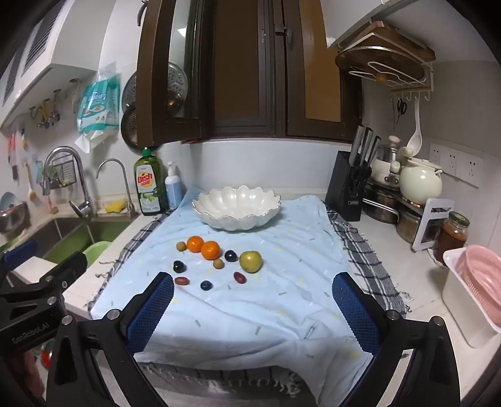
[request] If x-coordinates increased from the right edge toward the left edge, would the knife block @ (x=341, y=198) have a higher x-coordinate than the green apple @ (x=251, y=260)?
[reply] no
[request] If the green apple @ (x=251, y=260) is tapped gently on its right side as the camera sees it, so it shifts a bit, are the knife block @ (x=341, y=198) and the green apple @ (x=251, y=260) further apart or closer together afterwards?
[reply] further apart
